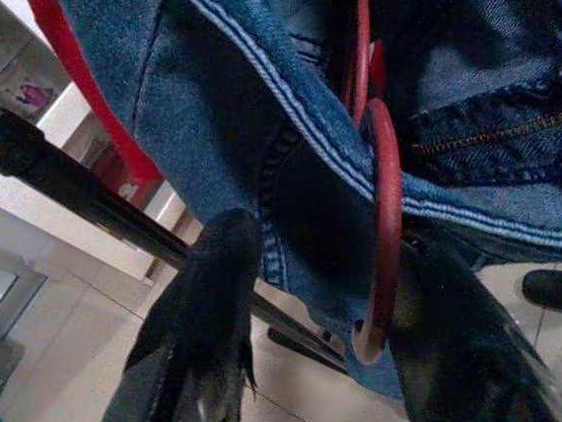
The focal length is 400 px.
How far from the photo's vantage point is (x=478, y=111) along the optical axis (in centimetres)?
13.1

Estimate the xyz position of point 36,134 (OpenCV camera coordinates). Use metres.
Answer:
(-0.138, -0.043, 0.229)

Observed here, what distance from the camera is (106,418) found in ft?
0.202

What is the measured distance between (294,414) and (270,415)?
0.052m

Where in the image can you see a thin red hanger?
[385,223]

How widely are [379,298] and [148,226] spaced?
26.0 cm

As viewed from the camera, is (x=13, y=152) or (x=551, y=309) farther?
(x=551, y=309)

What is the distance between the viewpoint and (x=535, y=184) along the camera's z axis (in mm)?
116

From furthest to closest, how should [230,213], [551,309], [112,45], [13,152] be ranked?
[551,309] > [13,152] > [112,45] > [230,213]

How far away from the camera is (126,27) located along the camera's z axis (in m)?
0.122

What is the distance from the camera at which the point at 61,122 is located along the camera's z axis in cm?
81.7

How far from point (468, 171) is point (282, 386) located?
80.9 centimetres

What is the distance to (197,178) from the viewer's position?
159 millimetres

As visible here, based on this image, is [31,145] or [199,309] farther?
[31,145]

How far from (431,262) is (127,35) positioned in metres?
0.109

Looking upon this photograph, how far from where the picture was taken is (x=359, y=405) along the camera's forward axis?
0.776m

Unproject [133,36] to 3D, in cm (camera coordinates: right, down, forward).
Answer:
(-4.5, -5.3, 12.3)

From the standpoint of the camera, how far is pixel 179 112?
140mm
